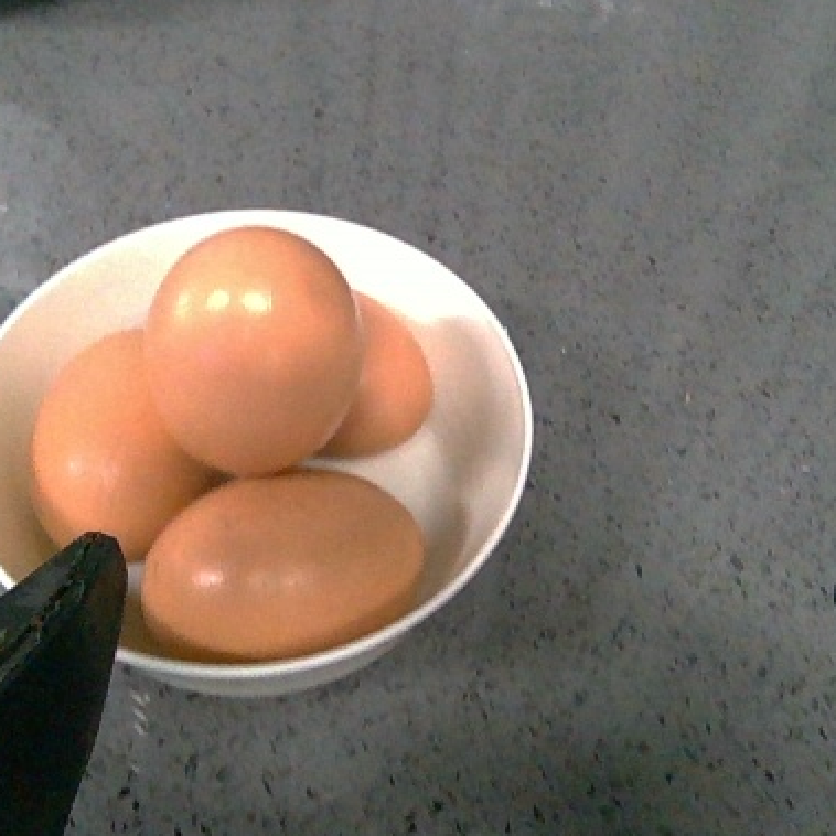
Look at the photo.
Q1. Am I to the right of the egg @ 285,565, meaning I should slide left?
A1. Yes.

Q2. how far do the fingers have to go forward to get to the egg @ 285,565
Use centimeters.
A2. 4.7

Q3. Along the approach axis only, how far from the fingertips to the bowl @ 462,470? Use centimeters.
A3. 9.0

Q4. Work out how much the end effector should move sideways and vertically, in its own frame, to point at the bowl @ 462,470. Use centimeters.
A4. 0.7 to the right / 5.6 down

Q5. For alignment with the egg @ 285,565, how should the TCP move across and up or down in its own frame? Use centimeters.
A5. 2.9 to the left / 4.5 down

